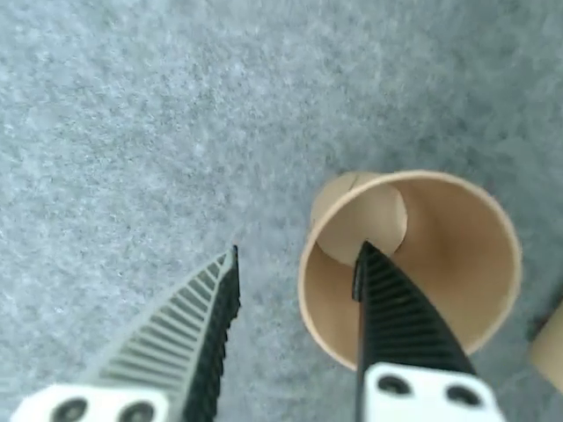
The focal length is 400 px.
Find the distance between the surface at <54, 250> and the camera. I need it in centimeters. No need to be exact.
roughly 20 centimeters
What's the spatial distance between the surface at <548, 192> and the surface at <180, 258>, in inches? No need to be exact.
roughly 7 inches
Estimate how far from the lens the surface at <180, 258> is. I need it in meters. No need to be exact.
roughly 0.20 meters
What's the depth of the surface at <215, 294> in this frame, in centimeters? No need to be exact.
roughly 11 centimeters
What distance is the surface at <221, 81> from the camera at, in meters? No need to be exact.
roughly 0.18 meters
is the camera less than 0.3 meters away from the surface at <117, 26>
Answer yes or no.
yes
